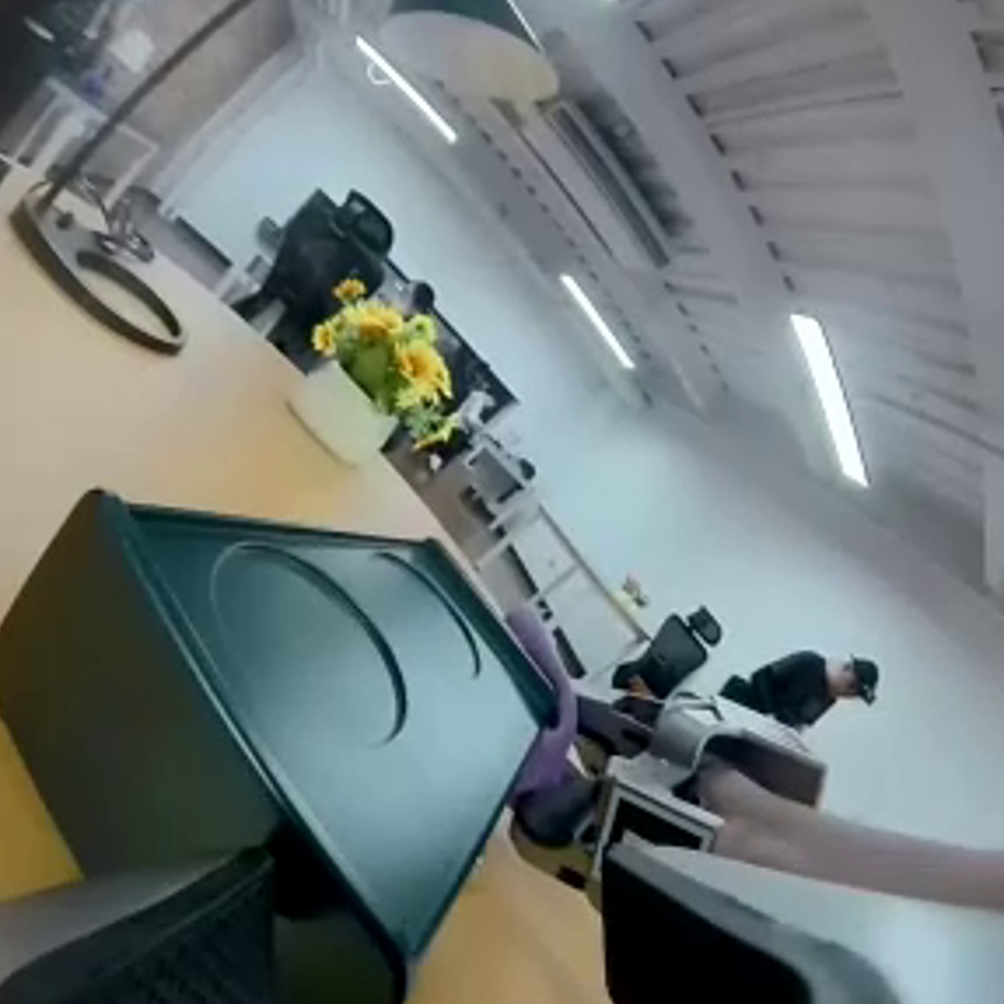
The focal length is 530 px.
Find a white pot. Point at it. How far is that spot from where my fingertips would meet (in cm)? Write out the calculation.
Where the fingertips would meet: at (490, 825), depth ≈ 11.0 cm
White pot: at (330, 404), depth ≈ 58.8 cm
Ahead = object depth − fingertip depth = 58.8 − 11.0 = 47.8 cm
Right of the fingertips ≈ -15.1 cm
Down from the fingertips ≈ -26.1 cm
Straight-line distance = √(ahead² + right² + down²) = √(47.8² + (-15.1)² + (-26.1)²) = 56.5 cm
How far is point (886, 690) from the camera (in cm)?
271.5
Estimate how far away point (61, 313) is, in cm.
31.5
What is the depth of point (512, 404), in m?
5.05
